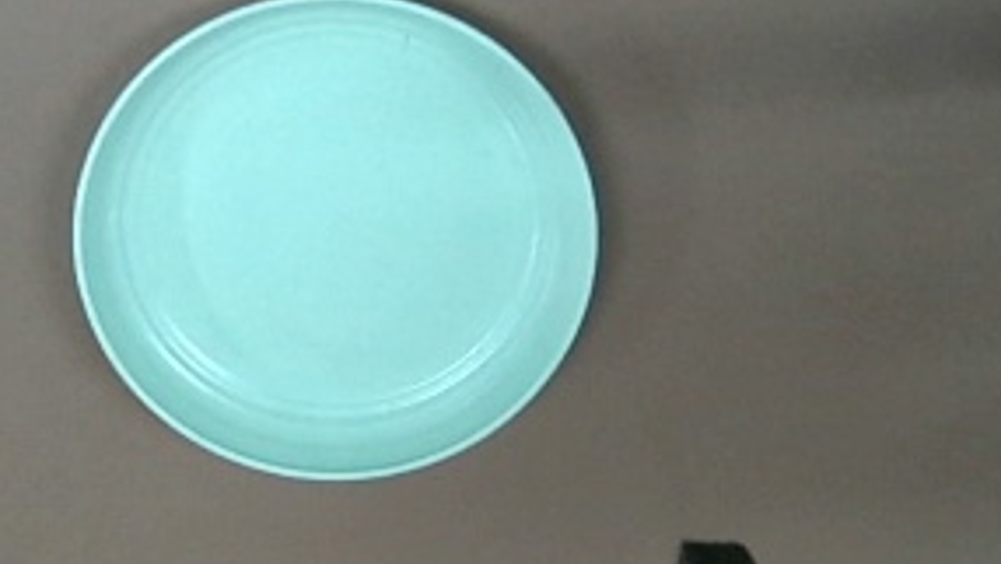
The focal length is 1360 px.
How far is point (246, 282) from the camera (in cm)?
54.2
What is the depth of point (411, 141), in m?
0.526
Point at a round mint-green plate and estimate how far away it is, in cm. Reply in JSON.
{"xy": [334, 204], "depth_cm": 53.4}
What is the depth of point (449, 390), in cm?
54.8
